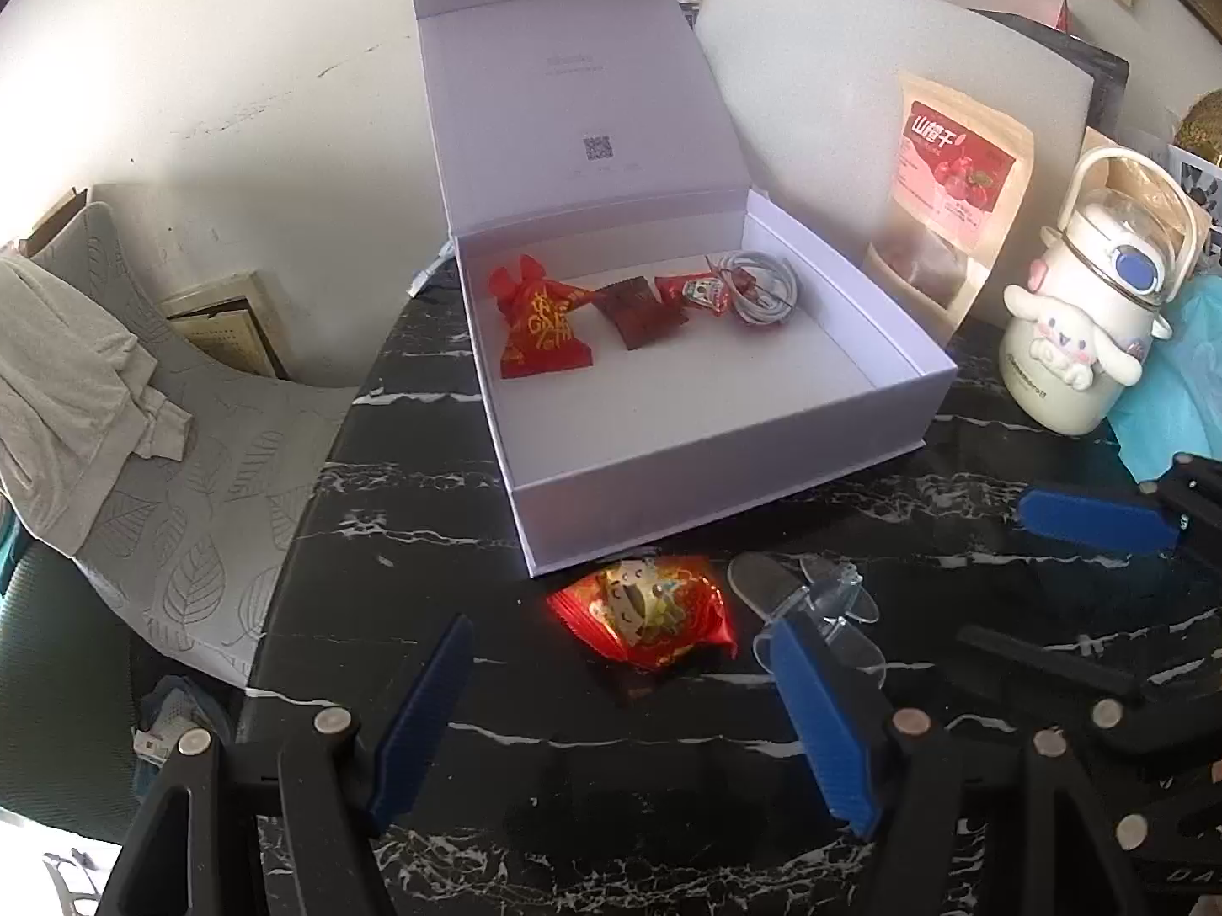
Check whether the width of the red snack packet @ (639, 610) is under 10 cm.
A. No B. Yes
B

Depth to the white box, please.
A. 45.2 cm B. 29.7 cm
B

